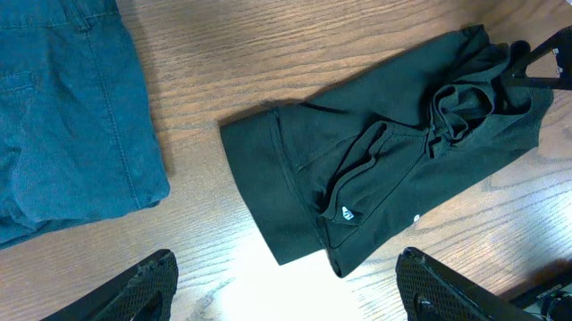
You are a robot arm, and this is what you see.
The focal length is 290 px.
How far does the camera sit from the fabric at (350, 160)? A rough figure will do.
about 15 in
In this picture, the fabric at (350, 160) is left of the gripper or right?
right
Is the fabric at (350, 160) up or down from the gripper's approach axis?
down
